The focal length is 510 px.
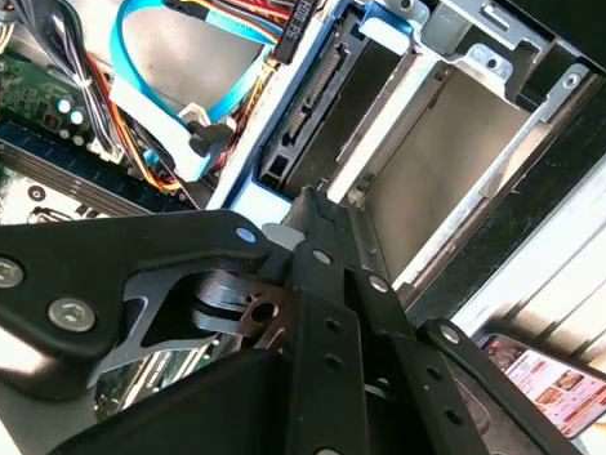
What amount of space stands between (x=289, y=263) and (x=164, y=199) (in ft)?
0.768

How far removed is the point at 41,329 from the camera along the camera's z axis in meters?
0.066

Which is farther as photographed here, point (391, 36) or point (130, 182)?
point (130, 182)

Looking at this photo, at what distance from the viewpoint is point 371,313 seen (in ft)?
0.368

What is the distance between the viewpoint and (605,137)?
17.1cm

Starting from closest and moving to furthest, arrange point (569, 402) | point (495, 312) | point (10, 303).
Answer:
1. point (10, 303)
2. point (495, 312)
3. point (569, 402)

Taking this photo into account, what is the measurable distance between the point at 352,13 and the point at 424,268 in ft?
0.315

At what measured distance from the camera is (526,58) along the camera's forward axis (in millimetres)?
170

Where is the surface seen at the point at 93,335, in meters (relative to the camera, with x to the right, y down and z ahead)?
(-0.029, 0.015, 0.070)

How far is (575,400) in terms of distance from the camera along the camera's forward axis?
17.99 inches

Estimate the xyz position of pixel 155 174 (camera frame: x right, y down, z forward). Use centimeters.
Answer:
(-8.9, -3.1, 30.4)

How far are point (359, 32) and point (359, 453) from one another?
144 millimetres

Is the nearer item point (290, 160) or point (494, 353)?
point (290, 160)

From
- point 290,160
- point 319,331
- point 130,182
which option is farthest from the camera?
point 130,182

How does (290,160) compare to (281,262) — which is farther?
(290,160)

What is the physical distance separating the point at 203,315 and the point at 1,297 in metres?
0.046

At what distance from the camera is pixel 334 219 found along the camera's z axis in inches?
5.81

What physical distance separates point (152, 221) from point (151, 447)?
1.98 inches

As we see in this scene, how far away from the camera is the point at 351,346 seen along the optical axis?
0.295ft

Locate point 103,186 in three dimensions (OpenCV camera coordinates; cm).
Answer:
(-12.3, -2.5, 31.2)

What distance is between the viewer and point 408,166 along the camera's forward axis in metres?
0.311

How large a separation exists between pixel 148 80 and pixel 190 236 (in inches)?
10.13

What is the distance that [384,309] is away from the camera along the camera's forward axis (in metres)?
0.116
